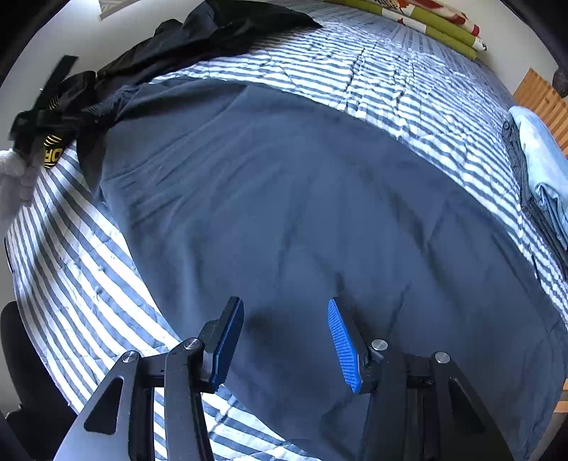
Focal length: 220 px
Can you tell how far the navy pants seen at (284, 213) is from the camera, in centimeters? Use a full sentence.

The navy pants seen at (284, 213) has a depth from the camera of 16.3 centimeters.

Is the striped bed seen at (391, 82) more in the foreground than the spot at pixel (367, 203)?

No

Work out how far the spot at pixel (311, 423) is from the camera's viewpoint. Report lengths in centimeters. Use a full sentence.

The estimated depth of the spot at pixel (311, 423) from the camera is 11.6 centimeters.

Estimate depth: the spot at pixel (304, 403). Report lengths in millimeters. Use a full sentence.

The distance from the camera to the spot at pixel (304, 403) is 121 millimeters.

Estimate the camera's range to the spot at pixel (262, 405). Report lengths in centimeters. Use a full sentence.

The spot at pixel (262, 405) sits 12.3 centimeters from the camera.

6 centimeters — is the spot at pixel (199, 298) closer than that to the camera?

No

